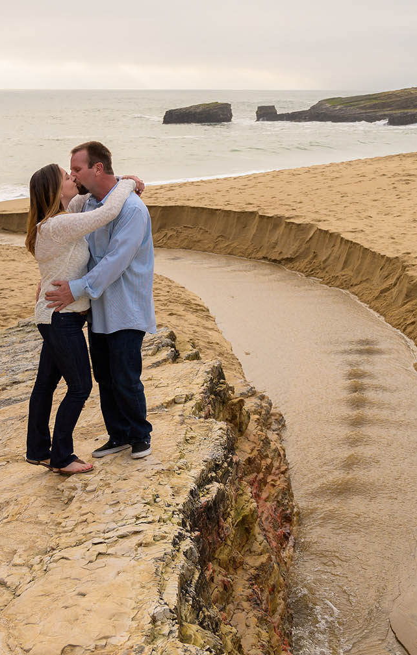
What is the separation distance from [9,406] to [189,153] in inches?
1100

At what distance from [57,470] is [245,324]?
19.7 ft

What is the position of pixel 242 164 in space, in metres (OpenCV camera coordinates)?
(1.26, -5.95, 27.49)

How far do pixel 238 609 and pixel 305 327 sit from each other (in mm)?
6169

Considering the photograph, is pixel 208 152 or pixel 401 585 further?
pixel 208 152

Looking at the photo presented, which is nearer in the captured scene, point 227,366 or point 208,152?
point 227,366

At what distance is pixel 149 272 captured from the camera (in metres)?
3.20

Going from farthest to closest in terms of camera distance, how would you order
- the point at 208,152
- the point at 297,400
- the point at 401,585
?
1. the point at 208,152
2. the point at 297,400
3. the point at 401,585

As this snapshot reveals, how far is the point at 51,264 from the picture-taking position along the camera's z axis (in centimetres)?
309

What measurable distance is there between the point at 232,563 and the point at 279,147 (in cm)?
3150

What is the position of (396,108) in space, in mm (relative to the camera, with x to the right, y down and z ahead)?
(16738, -19185, 66818)

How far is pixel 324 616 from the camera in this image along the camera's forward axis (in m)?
3.79

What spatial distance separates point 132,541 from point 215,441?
110cm

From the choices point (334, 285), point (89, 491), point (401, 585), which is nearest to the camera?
point (89, 491)

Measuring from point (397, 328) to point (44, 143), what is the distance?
35736mm

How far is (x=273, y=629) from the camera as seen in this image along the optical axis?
3215 mm

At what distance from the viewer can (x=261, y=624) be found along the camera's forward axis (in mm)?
3110

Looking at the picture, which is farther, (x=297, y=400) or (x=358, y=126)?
(x=358, y=126)

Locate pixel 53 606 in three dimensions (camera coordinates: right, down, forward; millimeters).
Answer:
(-512, 918, 2229)

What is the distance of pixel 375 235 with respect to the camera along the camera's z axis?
452 inches

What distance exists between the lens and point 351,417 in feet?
20.8

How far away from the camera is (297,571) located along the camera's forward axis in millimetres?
4179

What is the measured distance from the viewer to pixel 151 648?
1.99 meters
